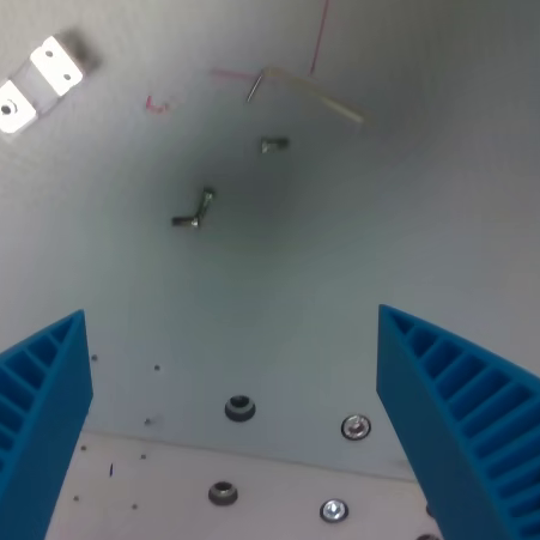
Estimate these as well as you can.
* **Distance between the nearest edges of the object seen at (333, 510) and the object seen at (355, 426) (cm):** 4 cm
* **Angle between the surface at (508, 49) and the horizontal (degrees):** 0°
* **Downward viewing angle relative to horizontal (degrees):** 69°
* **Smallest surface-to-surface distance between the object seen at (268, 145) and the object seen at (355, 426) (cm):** 16 cm
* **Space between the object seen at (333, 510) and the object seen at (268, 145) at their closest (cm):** 22 cm
